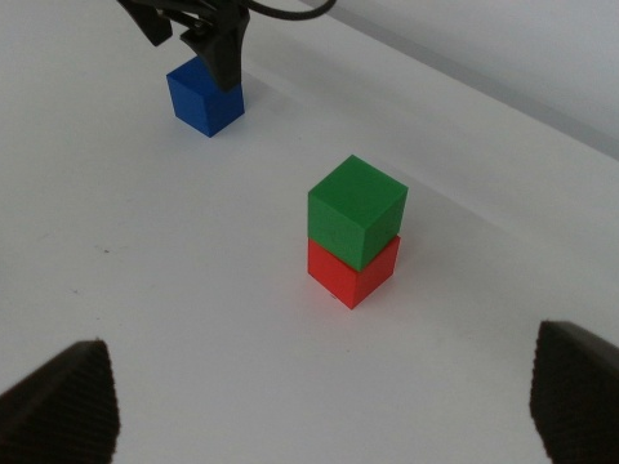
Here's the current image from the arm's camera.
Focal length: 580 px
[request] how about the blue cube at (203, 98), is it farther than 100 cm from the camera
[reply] no
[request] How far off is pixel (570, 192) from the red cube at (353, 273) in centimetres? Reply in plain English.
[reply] The distance from the red cube at (353, 273) to pixel (570, 192) is 24.6 cm.
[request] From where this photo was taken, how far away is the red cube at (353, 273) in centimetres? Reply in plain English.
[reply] From the lens, the red cube at (353, 273) is about 41.4 cm away.
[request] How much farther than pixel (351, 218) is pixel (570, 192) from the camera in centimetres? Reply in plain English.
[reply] The difference in camera distance, pixel (570, 192) minus pixel (351, 218), is 15.6 cm.
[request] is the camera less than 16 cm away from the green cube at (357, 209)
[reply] no
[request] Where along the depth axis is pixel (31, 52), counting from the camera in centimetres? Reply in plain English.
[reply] The distance between the lens and pixel (31, 52) is 62.8 cm.
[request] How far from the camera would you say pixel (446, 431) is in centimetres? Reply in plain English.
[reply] The z-distance from the camera to pixel (446, 431) is 39.3 cm.
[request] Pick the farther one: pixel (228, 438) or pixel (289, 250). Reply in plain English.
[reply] Depth comparison of pixel (228, 438) and pixel (289, 250): the farther is pixel (289, 250).
